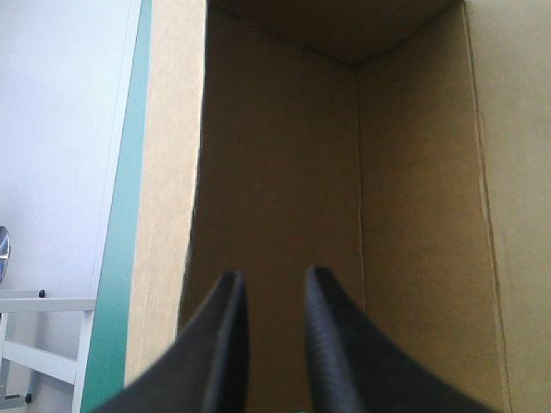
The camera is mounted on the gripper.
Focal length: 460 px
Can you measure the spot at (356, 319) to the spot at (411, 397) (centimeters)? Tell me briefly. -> Best guess: 2.6cm.
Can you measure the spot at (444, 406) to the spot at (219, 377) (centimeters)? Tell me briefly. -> Best guess: 3.3cm.
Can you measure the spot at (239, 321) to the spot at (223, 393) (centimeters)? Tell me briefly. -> Best guess: 2.4cm.
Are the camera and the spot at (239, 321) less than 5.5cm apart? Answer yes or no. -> no
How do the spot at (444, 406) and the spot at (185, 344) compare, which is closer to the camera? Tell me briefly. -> Should be the spot at (444, 406).
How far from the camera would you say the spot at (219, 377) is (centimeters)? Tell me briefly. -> About 7.3cm from the camera.
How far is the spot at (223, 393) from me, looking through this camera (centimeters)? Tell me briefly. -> Roughly 7.3cm.
